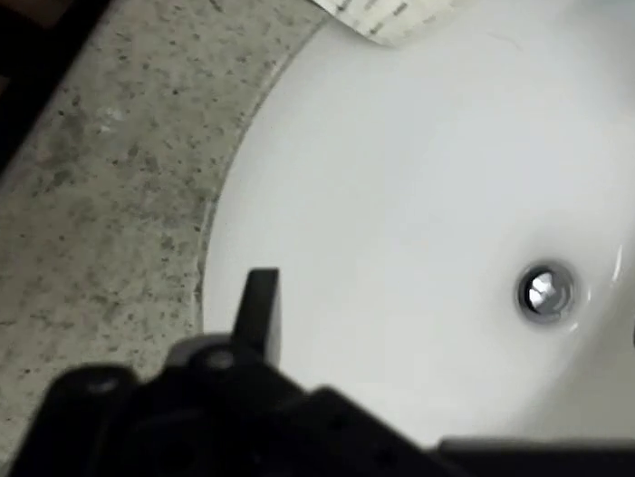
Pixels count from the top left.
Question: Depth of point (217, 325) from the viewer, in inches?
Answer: about 15.6 inches

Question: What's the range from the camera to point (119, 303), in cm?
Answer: about 37.7 centimetres

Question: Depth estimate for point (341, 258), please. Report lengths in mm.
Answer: about 440 millimetres

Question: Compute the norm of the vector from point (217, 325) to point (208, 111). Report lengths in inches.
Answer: about 4.9 inches

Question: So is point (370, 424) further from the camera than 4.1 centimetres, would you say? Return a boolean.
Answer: true

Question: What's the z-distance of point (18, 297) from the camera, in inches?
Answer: about 14.5 inches

